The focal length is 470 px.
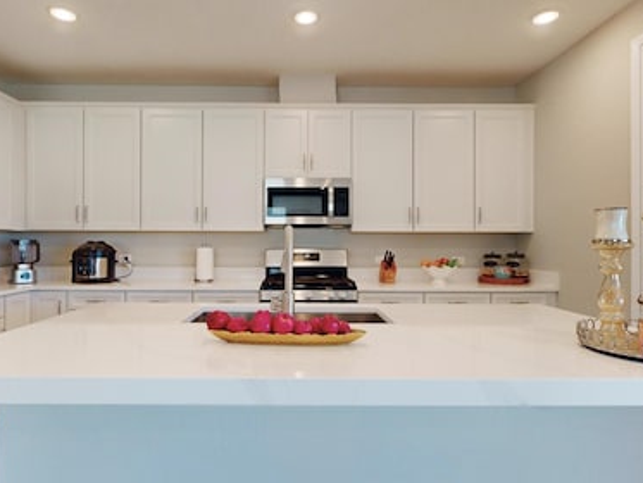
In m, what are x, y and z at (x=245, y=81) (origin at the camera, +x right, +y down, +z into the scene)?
(-0.65, -1.35, 3.96)

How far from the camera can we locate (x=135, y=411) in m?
1.40

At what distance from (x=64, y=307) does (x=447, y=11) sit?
3.28m

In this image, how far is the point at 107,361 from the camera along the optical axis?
1138mm

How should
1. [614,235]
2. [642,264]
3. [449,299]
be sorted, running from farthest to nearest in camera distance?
[449,299] > [642,264] > [614,235]

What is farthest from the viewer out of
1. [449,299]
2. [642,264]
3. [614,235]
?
[449,299]

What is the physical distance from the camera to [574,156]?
11.1 ft

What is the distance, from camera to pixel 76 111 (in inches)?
144

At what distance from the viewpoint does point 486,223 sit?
3950 mm

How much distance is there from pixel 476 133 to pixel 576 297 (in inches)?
57.9

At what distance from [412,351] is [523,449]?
506 mm

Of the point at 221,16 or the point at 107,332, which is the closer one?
the point at 107,332

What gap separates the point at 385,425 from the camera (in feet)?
4.71

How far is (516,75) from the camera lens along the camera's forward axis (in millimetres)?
3958

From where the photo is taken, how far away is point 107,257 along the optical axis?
366 cm

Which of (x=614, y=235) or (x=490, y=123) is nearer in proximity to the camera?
(x=614, y=235)

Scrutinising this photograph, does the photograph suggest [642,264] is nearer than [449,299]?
Yes

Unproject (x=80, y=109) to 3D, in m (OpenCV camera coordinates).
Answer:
(-1.94, -1.06, 3.67)

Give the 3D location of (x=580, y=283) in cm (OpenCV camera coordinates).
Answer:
(176, 29, 333)

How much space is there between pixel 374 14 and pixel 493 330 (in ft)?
6.85

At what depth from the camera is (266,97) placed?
4.07 metres

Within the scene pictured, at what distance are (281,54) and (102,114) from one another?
153cm

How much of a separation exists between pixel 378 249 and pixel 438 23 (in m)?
1.89
